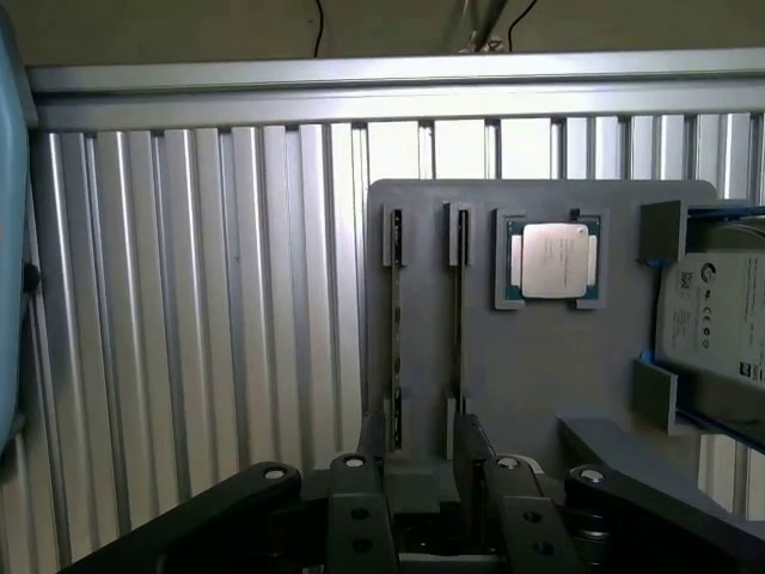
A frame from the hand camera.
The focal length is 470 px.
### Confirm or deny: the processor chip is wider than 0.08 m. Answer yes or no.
no

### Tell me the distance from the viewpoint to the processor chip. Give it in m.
around 0.26 m

